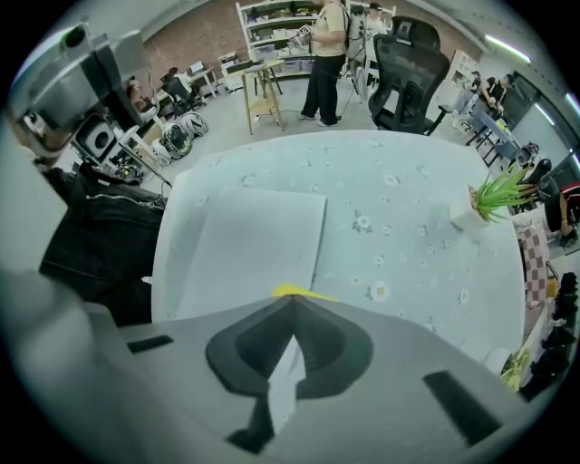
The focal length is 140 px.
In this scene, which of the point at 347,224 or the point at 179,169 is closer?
the point at 347,224

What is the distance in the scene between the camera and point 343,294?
0.404 feet

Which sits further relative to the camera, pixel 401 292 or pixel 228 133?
pixel 228 133

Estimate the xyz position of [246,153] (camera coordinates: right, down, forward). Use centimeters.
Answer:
(-7.7, -12.7, 21.1)

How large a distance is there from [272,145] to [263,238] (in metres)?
0.163

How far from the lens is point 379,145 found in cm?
18.8

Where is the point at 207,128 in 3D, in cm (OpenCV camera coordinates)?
(-135.4, -160.3, 170.5)

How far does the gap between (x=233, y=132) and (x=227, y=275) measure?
2.097 metres

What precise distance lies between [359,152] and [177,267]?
1.043 feet

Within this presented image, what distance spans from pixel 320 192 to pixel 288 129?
5.568 feet

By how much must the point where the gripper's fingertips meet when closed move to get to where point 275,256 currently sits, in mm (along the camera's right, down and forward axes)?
(-9, -22, 38)

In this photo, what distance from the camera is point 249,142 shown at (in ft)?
4.680

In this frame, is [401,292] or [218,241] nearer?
[401,292]

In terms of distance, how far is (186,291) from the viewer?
14.1 cm

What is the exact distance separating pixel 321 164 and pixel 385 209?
0.348 feet

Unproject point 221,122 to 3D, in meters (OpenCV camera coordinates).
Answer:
(-1.138, -1.718, 1.767)

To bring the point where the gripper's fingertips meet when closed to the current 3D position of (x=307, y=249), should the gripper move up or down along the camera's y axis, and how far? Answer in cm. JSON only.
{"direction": "up", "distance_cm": 2.9}

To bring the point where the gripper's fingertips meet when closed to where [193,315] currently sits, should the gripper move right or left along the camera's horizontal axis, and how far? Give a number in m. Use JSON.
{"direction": "left", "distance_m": 0.113}

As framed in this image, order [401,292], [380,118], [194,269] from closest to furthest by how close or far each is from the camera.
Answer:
[401,292], [194,269], [380,118]

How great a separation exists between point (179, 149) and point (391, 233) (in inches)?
101.30

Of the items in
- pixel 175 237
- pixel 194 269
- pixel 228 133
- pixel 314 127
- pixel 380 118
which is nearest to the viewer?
pixel 194 269

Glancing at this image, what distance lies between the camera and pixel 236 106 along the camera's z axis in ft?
6.374

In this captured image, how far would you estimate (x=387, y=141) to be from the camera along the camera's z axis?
7.48 inches

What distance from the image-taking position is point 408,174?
0.531 feet

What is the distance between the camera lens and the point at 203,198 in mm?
188

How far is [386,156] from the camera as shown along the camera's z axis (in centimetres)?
17.8

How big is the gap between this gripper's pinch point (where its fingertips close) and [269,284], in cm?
3.3
